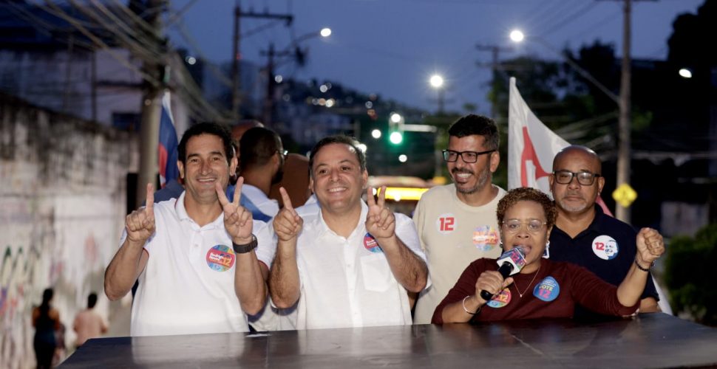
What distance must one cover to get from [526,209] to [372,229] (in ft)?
2.66

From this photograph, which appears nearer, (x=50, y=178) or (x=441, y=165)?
(x=50, y=178)

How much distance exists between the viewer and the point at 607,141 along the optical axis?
37.4 meters

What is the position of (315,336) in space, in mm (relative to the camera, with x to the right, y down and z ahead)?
(-179, 639, 3764)

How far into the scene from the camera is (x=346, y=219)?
453cm

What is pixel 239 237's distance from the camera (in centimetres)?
413

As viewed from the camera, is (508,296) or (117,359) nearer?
(117,359)

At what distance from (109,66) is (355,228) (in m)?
26.0

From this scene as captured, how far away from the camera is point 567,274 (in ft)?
14.7

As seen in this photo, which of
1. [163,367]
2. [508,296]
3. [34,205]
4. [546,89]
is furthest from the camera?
[546,89]

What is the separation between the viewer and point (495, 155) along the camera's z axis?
5.52 meters

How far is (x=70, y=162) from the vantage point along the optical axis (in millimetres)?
13875

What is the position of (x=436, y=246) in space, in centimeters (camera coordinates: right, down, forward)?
(46, 37, 532)

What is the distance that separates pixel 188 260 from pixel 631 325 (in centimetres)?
208

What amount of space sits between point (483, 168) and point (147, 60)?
33.3 ft

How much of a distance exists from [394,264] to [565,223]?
4.26 feet

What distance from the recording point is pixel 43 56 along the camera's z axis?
1074 inches

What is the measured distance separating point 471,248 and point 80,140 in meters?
10.7

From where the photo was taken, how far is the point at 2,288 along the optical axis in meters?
10.4

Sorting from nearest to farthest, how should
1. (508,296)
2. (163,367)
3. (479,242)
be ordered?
(163,367), (508,296), (479,242)

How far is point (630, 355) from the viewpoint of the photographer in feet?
11.0

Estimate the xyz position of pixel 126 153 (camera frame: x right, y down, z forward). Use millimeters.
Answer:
(-4783, -631, 18406)

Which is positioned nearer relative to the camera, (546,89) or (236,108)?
(236,108)
